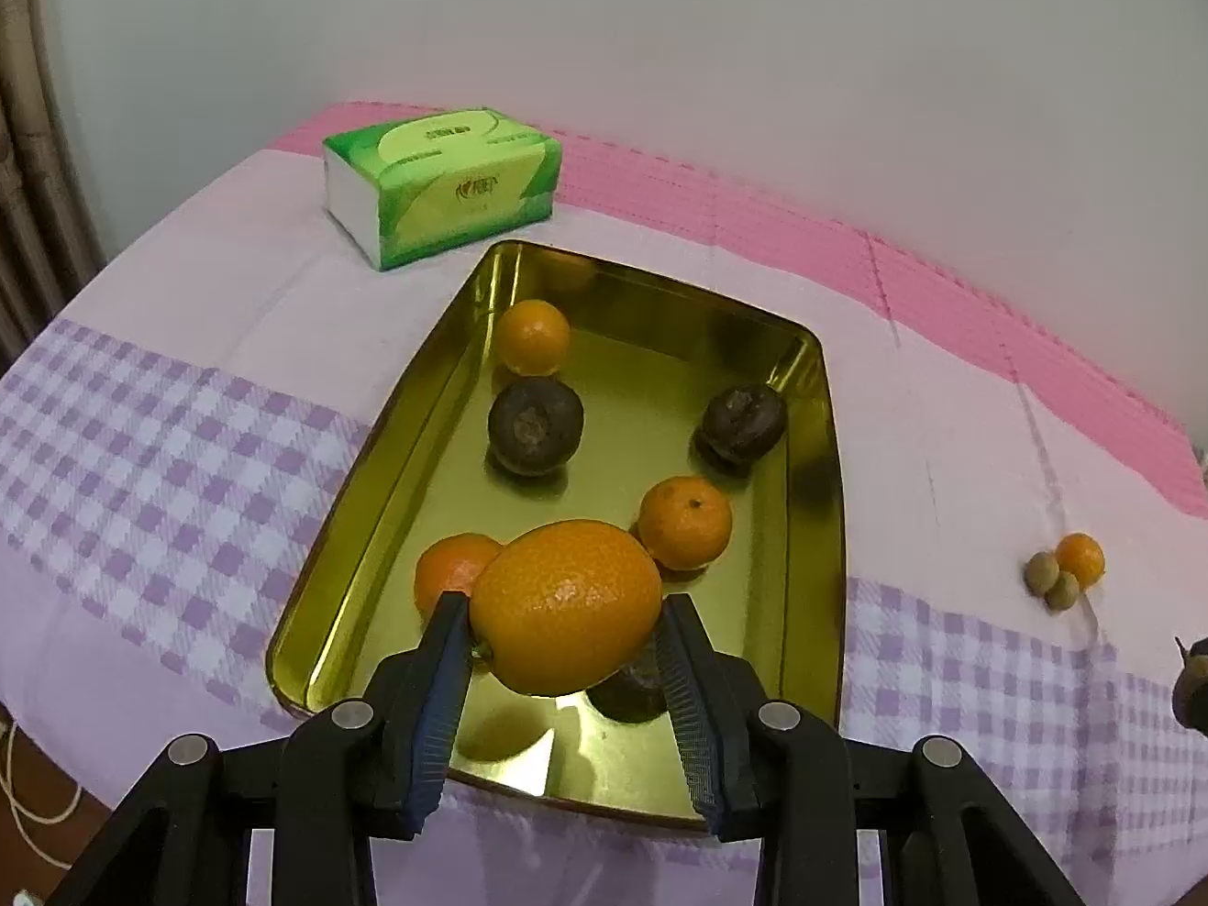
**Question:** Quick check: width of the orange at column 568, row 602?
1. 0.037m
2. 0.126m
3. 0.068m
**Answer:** 1.

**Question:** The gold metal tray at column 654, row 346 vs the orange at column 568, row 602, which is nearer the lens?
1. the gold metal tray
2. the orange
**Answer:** 2.

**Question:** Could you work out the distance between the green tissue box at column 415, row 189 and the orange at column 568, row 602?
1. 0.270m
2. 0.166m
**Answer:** 1.

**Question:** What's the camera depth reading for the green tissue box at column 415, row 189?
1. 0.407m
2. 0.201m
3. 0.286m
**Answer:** 3.

